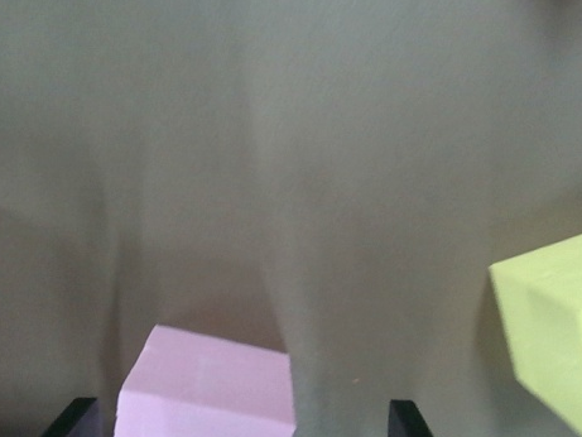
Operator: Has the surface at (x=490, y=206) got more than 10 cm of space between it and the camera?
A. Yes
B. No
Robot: A.
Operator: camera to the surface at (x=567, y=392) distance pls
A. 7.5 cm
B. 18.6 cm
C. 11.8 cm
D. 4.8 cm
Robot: B.
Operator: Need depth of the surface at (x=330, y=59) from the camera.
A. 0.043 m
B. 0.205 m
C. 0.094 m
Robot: B.
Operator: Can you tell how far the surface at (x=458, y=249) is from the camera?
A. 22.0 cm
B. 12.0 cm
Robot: A.
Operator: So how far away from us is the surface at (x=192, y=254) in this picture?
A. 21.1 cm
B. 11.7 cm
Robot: A.
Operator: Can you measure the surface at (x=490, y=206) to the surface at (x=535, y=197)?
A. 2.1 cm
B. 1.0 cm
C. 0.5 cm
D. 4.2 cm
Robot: A.
